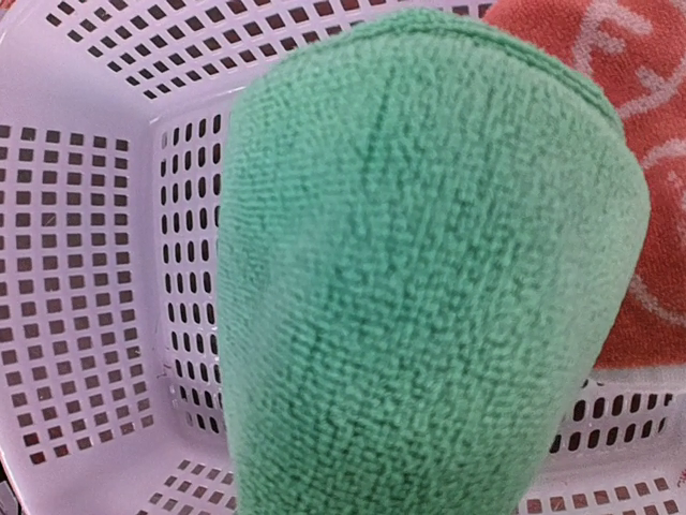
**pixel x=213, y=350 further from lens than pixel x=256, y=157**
Yes

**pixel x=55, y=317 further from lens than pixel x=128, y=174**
No

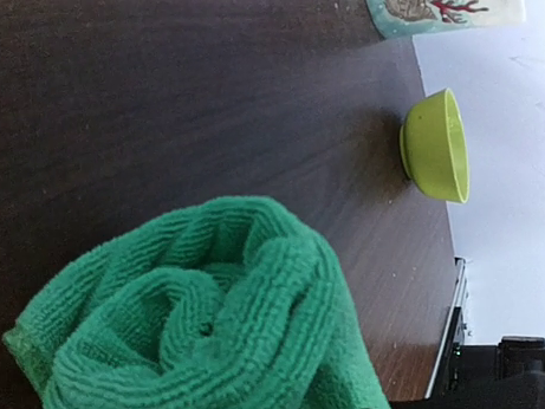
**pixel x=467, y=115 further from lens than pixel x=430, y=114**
Yes

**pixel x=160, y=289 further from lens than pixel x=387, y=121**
No

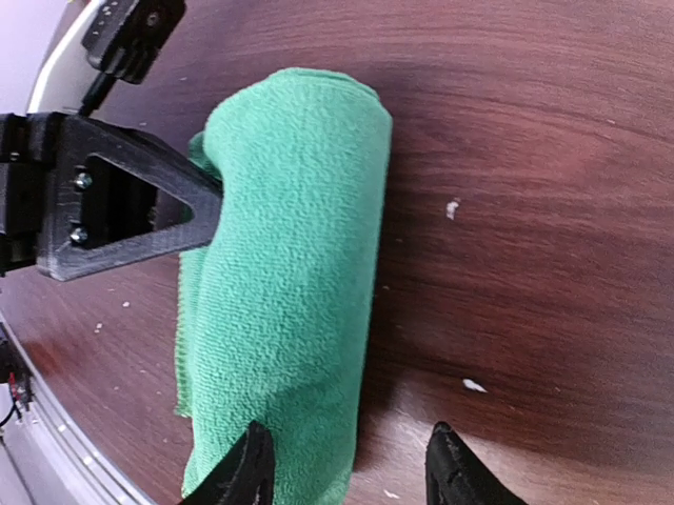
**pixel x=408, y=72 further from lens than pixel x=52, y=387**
No

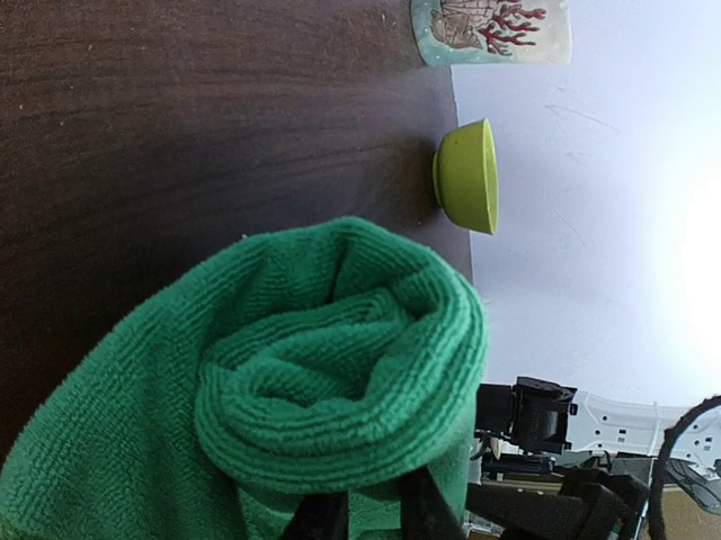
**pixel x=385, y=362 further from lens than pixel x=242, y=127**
No

